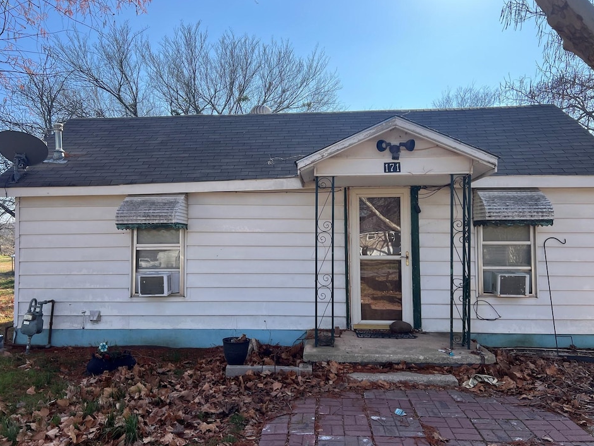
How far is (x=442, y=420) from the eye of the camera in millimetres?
3805

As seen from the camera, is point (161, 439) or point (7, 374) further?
point (7, 374)

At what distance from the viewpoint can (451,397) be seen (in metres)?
4.36

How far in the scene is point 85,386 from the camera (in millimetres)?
4764

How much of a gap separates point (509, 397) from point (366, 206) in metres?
3.23

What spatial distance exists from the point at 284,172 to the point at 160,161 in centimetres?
225

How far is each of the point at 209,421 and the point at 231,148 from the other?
4822mm

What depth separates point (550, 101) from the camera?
43.4ft

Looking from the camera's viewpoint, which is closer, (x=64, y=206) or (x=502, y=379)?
(x=502, y=379)

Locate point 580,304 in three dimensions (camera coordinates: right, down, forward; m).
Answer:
(4.29, 1.24, 6.18)

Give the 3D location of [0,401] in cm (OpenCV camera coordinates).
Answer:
(-321, 193, 437)

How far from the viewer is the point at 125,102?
61.5ft

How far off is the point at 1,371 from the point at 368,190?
570cm

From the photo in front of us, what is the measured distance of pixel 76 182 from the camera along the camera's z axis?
6400 millimetres

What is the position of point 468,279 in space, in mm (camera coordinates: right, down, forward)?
(2359, 778, 5617)

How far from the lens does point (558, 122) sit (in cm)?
761

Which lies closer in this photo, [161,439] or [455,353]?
[161,439]

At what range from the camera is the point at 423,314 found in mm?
6267

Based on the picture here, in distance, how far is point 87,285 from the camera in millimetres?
6537

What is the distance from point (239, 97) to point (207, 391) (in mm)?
16478

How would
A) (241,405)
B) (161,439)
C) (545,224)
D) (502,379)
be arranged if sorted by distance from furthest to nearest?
(545,224)
(502,379)
(241,405)
(161,439)

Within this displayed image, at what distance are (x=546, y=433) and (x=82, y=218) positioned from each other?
22.0 feet

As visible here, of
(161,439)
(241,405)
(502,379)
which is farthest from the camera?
(502,379)
